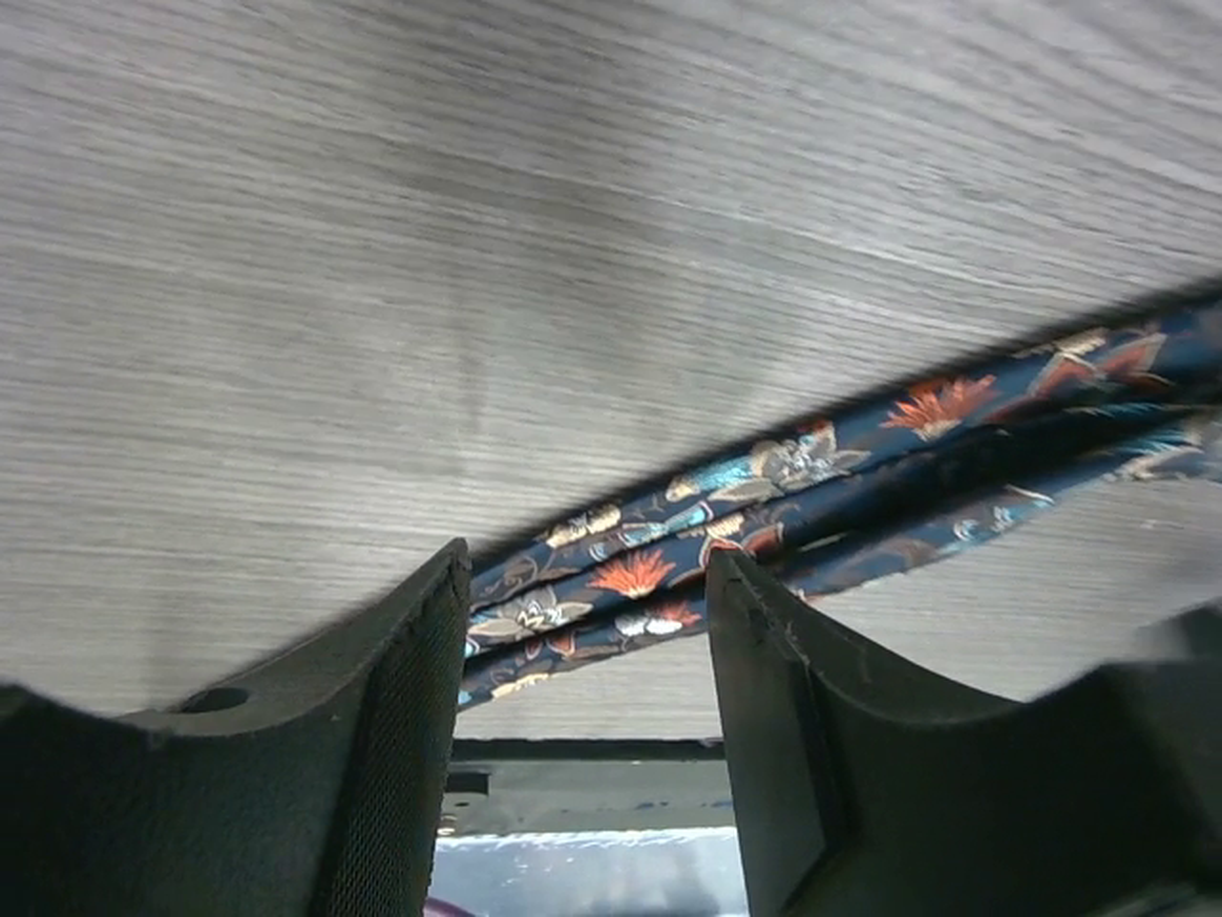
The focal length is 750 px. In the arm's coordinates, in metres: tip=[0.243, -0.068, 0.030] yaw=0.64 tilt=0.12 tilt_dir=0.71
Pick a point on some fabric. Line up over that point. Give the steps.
Fabric: at (881, 488)
Going straight down, the gripper lands at: (584, 473)
Offset right in the image ≈ 0.068 m
Offset up in the image ≈ -0.008 m
Image right, in the arm's axes = (cos(yaw), sin(yaw)) = (cos(0.64), sin(0.64)) = (0.802, 0.597)
Image up, in the arm's axes = (-sin(yaw), cos(yaw)) = (-0.597, 0.802)
Move = offset right × image right + offset up × image up = 0.068 × (0.802, 0.597) + (-0.008) × (-0.597, 0.802) = (0.059, 0.034) m
New position = tip + move = (0.243, -0.068) + (0.059, 0.034) = (0.302, -0.034) m
Distance to move = √(0.059² + 0.034²) = 0.068 m
Lined up before the move (within 0.02 m)? 0.068 ≥ 0.02, so no
